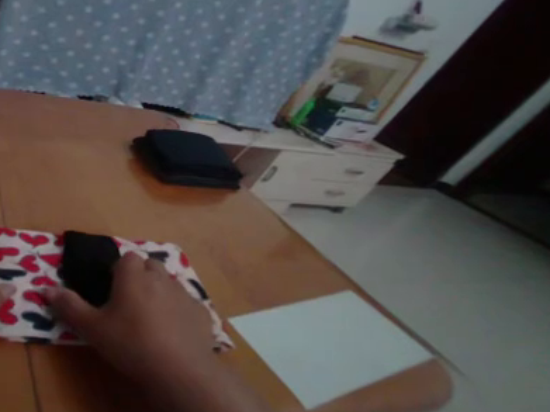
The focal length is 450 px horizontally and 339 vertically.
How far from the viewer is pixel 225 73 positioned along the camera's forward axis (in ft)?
5.714

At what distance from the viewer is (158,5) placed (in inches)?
51.83

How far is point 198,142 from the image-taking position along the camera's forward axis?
0.779 metres

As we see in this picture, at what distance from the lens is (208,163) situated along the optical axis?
76.2cm

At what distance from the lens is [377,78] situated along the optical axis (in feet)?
8.854

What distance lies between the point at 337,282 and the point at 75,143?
17.69 inches

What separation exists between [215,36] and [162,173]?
109.2cm

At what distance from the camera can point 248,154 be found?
1.930 meters

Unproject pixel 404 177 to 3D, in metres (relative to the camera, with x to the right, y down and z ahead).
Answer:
(0.801, -0.291, 3.704)

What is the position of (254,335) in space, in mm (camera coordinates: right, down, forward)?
(-26, 161, 509)

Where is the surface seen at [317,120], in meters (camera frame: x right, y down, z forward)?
(0.211, -0.544, 2.419)

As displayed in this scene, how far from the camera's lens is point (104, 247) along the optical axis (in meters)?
0.478

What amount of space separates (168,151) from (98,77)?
92.3 cm

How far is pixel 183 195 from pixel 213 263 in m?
0.172

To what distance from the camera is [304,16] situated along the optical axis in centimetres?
171.9

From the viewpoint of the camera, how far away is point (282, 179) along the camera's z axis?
88.59 inches
